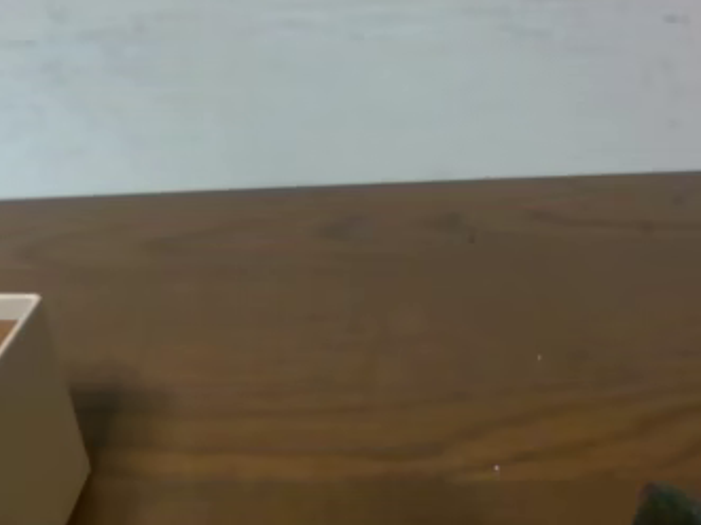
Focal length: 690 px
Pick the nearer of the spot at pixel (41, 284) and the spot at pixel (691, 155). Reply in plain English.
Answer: The spot at pixel (41, 284) sits closer.
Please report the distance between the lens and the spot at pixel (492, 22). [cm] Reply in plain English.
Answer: It's roughly 54.9 centimeters from the lens.
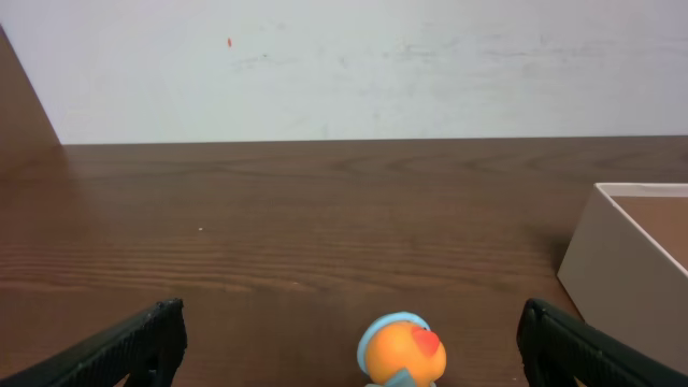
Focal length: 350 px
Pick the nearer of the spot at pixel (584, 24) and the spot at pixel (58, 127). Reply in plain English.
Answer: The spot at pixel (584, 24) sits closer.
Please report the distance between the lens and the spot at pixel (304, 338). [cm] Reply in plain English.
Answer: It's roughly 28.0 centimeters from the lens.
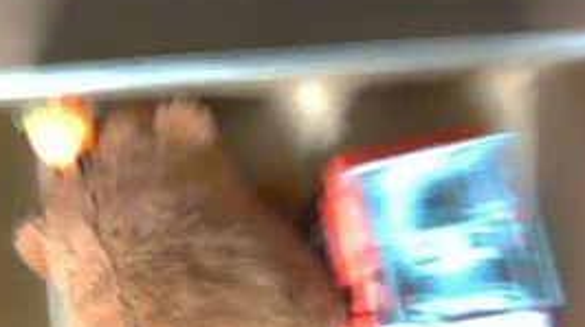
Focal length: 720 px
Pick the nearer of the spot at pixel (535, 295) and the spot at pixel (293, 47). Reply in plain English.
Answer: The spot at pixel (535, 295) sits closer.
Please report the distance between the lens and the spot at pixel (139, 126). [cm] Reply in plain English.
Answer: It's roughly 22.2 centimeters from the lens.
